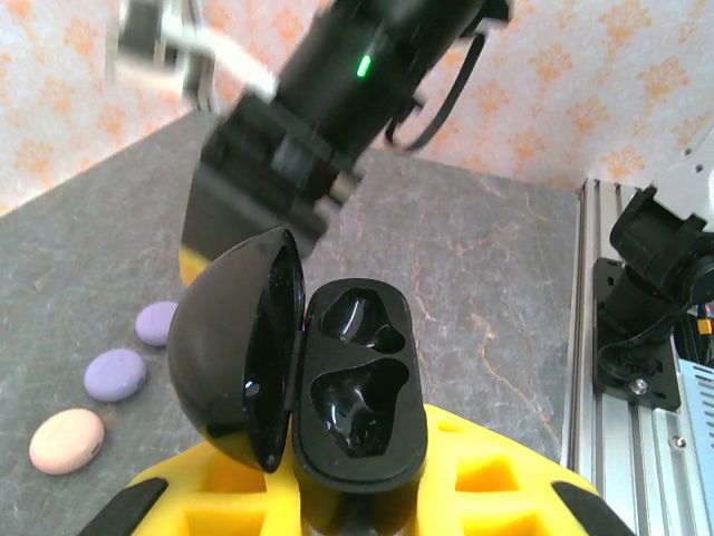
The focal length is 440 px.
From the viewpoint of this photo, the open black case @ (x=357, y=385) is 74 mm away.
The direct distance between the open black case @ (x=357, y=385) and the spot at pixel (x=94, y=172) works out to 725 mm.
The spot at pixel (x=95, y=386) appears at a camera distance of 366 mm.
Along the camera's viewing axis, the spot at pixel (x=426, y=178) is 676 mm out.
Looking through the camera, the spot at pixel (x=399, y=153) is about 733 mm away.
